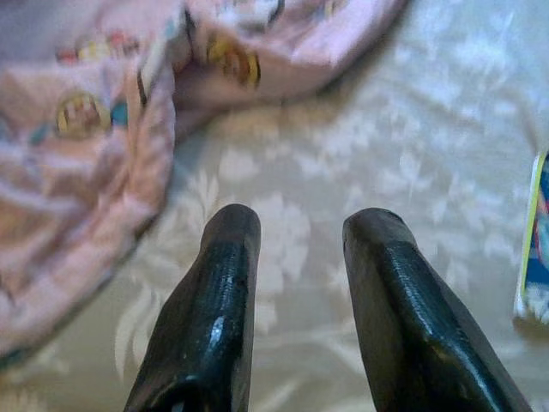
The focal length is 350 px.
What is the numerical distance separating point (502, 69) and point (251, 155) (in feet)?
1.231

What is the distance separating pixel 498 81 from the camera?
465 millimetres

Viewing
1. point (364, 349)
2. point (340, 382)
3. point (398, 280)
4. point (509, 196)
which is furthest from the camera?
point (509, 196)

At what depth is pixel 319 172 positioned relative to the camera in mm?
407

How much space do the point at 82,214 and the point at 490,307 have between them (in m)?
0.418

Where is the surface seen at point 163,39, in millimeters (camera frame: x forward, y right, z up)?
(383, -128, 186)

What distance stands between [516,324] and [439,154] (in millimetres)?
200

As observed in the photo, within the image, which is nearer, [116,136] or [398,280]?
[398,280]

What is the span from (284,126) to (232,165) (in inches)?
3.47

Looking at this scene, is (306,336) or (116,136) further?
(116,136)

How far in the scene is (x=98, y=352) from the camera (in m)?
0.316

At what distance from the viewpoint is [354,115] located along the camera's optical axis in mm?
450

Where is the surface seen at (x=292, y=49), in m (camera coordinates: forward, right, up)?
(0.456, 0.020, 0.208)

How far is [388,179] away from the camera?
0.397m

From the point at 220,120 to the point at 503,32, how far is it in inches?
17.70

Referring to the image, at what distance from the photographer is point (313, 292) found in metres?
0.334

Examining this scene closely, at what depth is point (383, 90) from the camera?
47.0 cm

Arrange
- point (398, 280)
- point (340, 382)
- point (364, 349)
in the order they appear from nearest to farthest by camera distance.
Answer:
point (398, 280) < point (364, 349) < point (340, 382)

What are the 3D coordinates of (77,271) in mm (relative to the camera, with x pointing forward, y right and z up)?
(341, -200, -66)

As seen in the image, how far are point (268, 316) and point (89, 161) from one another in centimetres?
25.5

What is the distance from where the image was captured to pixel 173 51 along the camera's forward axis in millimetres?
393

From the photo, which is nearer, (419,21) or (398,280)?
(398,280)

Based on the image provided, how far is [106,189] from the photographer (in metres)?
0.380
